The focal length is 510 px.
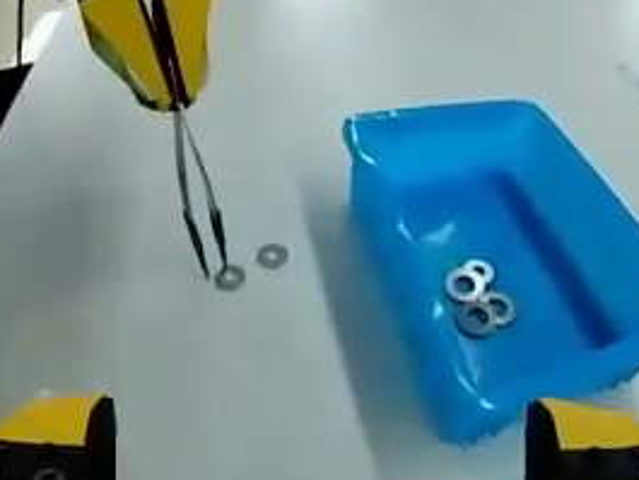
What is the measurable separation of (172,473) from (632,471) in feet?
0.54

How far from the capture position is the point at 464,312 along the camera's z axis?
0.24m

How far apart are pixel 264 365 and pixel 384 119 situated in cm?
13.9

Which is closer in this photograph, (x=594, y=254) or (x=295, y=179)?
(x=594, y=254)

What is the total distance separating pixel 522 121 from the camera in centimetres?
28.2

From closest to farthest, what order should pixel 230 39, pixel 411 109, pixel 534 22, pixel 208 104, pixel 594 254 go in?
pixel 594 254 < pixel 411 109 < pixel 208 104 < pixel 230 39 < pixel 534 22

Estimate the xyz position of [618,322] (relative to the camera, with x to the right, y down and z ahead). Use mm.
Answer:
(149, 45, 223)

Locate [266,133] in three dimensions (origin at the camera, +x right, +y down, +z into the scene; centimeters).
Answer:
(-3.6, -7.1, 33.6)

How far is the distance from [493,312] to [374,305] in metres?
0.06

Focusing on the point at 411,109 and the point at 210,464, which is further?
the point at 411,109

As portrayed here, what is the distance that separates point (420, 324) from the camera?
203mm

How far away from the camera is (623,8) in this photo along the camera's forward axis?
56.4cm

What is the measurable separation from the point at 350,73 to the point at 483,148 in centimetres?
14.8

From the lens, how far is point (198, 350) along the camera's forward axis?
224mm

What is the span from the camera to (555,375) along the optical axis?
0.16m

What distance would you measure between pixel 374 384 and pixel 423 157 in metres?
0.14

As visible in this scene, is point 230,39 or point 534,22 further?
point 534,22

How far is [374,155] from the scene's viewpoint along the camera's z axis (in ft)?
0.91

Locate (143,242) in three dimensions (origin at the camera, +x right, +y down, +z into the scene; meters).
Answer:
(-0.096, 0.003, 0.267)

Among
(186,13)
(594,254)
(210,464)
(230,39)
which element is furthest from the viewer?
(230,39)

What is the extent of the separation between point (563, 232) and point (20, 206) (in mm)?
324

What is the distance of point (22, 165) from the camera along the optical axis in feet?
1.00

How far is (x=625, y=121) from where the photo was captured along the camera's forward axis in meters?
0.37
